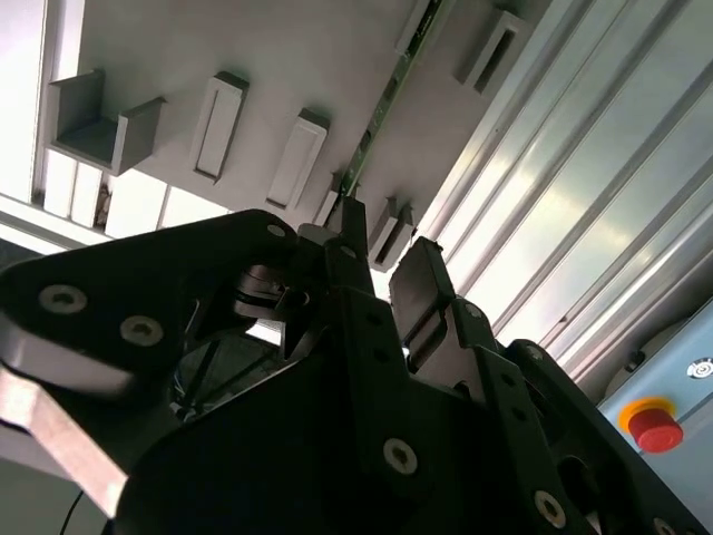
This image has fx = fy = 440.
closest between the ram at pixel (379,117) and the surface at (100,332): The surface at (100,332).
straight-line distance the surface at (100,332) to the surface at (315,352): 0.04 metres.
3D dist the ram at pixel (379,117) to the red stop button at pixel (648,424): 0.26 metres.
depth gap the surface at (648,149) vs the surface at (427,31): 0.05 metres.
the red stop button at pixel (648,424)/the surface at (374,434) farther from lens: The red stop button at pixel (648,424).
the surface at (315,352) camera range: 0.09 metres.
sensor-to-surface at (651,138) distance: 0.24 metres.
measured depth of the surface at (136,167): 0.26 metres.
